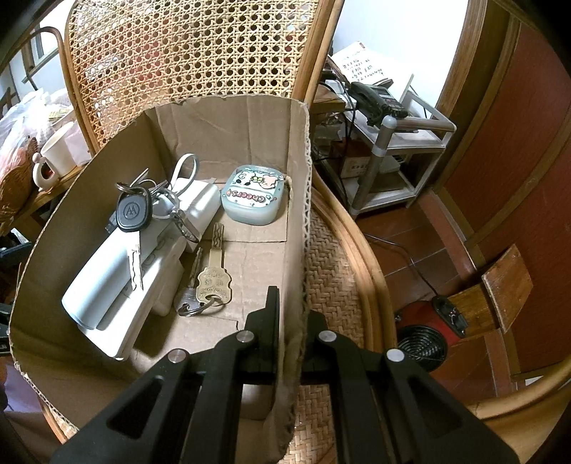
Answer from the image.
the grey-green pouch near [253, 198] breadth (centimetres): 6
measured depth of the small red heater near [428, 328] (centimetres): 41
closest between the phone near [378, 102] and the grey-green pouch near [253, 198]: grey-green pouch
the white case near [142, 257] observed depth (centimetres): 13
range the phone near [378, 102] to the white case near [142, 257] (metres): 0.60
